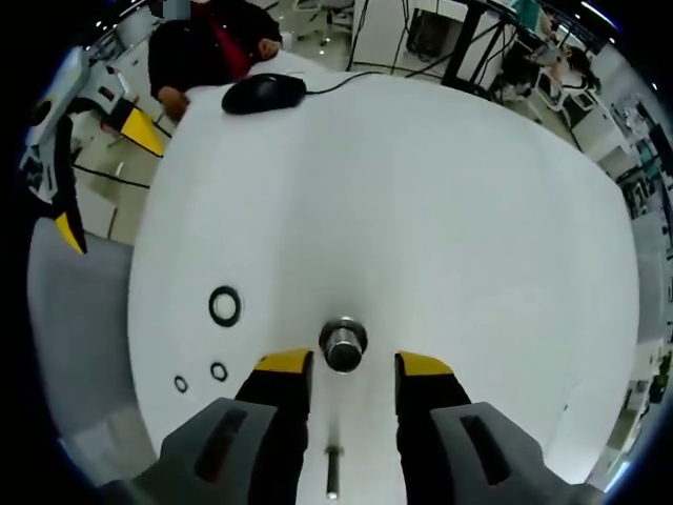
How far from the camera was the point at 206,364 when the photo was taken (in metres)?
0.158

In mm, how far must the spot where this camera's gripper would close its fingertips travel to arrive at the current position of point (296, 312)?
65

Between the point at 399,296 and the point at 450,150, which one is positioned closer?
the point at 399,296

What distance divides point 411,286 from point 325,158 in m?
0.143

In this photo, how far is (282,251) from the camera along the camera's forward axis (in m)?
0.181

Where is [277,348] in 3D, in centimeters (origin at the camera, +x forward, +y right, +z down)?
(16.5, -5.5, 7.4)

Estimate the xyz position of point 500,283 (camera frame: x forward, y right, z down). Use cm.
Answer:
(17.8, 15.1, 2.5)

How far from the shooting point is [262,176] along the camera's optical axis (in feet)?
0.643

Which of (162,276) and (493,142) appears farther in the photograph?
(493,142)

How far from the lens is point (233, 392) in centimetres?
15.4

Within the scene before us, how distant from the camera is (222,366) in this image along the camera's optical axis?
6.26 inches

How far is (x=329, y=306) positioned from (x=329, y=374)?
0.056m

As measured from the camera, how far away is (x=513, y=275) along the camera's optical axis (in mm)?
180

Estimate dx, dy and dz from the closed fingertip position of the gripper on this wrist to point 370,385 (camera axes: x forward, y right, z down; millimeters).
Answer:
(34, 17, 43)

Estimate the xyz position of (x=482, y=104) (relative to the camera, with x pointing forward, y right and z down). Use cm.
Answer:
(23.0, 20.9, -23.2)

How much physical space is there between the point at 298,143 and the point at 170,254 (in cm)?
17.5

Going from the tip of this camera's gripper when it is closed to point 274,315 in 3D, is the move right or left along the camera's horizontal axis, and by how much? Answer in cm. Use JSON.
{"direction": "left", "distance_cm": 6.0}

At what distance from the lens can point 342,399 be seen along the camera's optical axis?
0.157 m

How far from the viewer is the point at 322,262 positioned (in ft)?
0.590

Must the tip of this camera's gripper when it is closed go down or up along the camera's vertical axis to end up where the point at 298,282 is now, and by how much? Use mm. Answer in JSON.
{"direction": "up", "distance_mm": 42}

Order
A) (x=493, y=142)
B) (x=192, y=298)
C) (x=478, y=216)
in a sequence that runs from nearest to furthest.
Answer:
1. (x=192, y=298)
2. (x=478, y=216)
3. (x=493, y=142)

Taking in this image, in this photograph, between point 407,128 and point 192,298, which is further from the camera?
point 407,128

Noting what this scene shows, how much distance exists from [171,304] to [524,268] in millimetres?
365

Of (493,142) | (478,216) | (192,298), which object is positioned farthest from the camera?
(493,142)

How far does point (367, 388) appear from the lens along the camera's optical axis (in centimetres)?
15.9

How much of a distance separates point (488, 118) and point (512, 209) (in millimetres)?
151

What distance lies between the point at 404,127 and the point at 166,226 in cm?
28.4
